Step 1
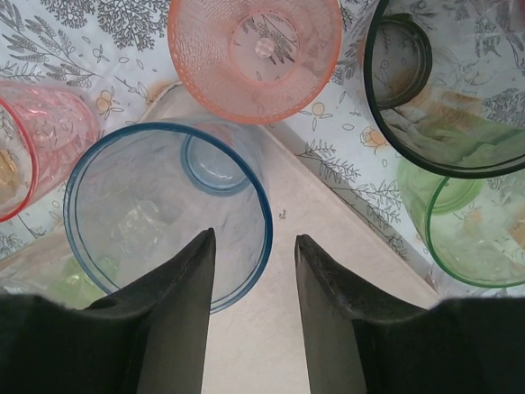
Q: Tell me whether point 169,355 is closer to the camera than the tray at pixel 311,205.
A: Yes.
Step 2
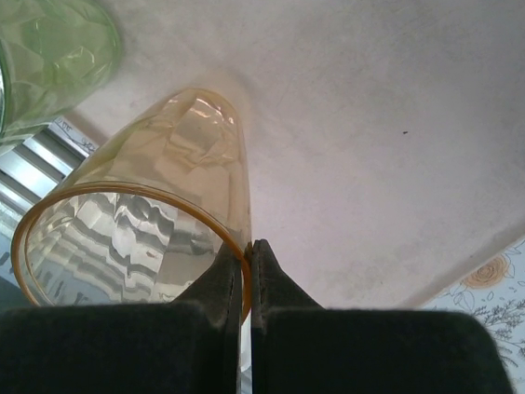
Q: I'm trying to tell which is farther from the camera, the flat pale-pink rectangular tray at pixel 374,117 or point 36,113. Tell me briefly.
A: Probably the flat pale-pink rectangular tray at pixel 374,117.
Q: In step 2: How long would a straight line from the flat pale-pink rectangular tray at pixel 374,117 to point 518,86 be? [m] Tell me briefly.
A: Just about 0.098m.
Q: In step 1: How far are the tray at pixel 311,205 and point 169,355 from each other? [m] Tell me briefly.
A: I'd say 0.217m.
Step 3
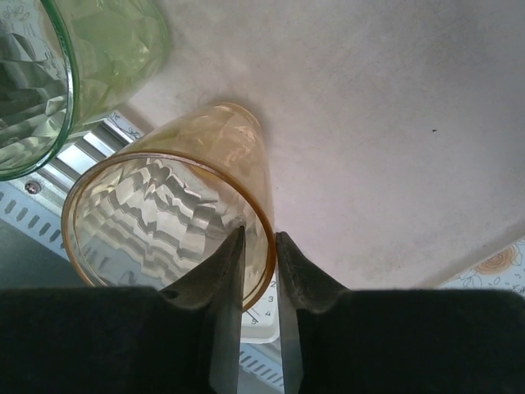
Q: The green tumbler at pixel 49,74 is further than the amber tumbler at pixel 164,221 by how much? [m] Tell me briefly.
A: Something like 0.057m.
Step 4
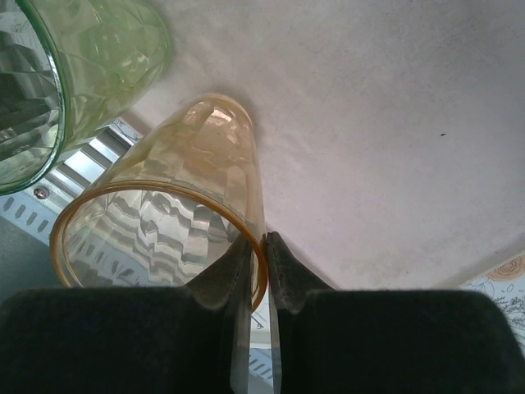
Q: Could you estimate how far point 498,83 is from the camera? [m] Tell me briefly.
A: About 0.216m.
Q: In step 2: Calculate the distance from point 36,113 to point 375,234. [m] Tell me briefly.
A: Approximately 0.246m.
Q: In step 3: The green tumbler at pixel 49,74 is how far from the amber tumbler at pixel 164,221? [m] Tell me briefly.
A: Roughly 0.155m.
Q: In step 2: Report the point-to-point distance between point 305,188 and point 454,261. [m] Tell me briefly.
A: I'd say 0.145m.
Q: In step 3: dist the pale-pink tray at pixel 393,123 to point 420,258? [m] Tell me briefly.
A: Around 0.135m, point to point.
